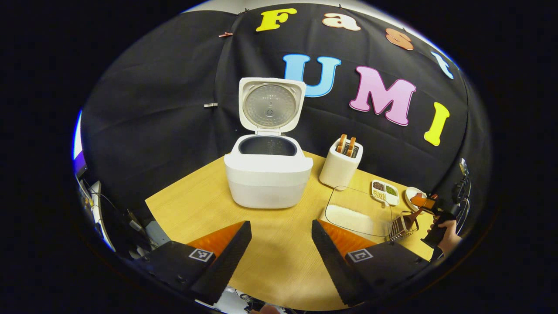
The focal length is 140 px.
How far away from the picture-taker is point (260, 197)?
14.45 inches

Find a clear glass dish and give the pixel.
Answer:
(357,214)

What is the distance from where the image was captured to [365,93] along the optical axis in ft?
1.708

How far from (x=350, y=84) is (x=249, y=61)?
0.634 metres

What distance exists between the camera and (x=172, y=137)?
0.702 meters

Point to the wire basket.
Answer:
(403, 224)

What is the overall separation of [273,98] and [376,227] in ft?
2.155

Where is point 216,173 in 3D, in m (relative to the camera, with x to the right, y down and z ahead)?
(-0.271, 0.064, 0.548)

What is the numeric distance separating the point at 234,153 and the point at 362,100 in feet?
2.134

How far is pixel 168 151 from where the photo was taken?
711 millimetres

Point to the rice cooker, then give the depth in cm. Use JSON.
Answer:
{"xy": [268, 179], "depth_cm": 32.1}

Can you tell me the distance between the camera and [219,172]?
56.2 centimetres

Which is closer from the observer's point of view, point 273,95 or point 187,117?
point 273,95

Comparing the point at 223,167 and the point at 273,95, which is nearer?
the point at 273,95

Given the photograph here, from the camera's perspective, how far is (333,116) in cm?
66.9

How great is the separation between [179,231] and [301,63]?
3.285 feet

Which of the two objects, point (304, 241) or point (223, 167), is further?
point (223, 167)

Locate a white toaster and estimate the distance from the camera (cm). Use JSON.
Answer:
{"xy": [341, 165], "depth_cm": 46.8}

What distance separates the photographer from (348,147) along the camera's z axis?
51.4 centimetres

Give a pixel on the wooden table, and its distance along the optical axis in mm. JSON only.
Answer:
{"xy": [196, 205], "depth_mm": 391}

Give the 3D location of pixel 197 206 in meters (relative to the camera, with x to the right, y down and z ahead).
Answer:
(-0.277, 0.177, 0.387)

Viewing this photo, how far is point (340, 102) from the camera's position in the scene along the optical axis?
2.023ft
